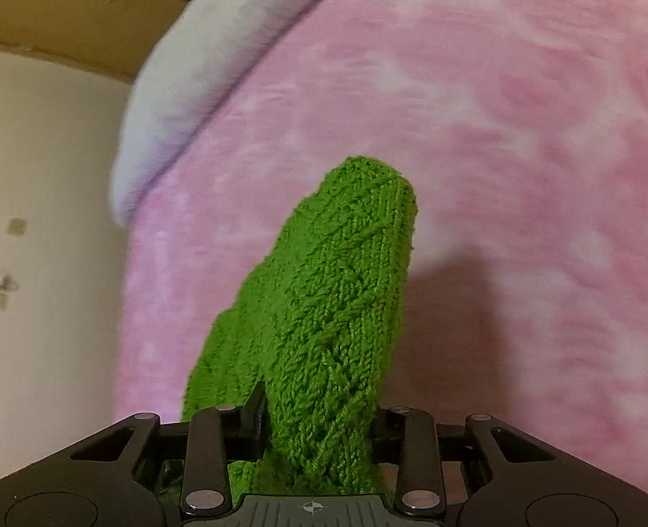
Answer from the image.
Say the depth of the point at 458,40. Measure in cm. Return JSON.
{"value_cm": 29.9}
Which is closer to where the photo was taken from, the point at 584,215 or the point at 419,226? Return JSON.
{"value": "point at 584,215"}
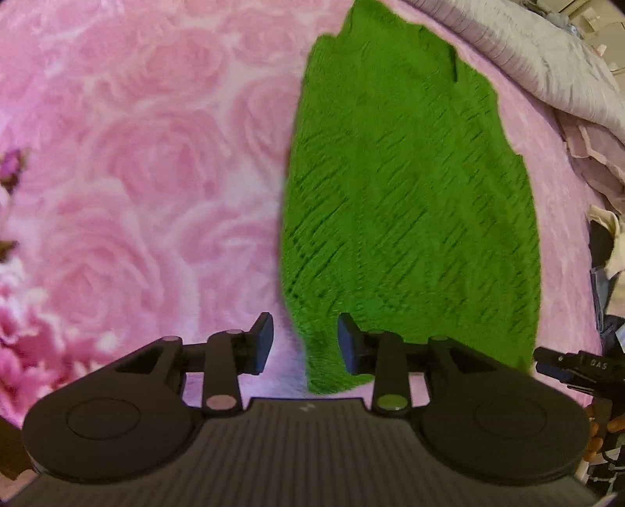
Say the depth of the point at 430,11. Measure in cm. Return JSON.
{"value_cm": 44.4}
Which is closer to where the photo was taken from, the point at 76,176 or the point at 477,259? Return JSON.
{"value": "point at 76,176"}
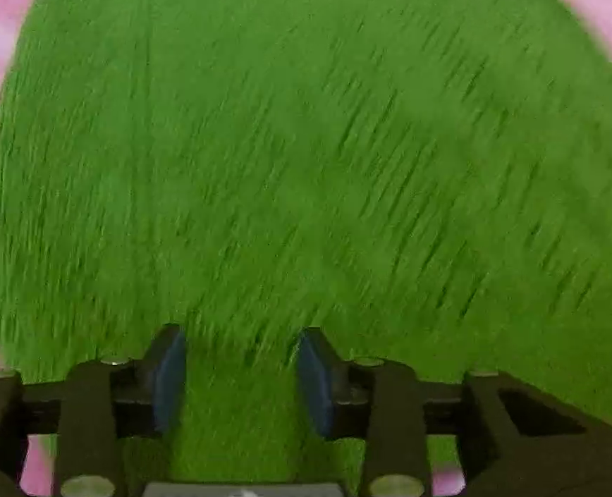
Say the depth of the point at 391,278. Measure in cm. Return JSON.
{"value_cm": 19.3}
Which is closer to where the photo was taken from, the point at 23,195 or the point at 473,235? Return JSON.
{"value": "point at 23,195"}
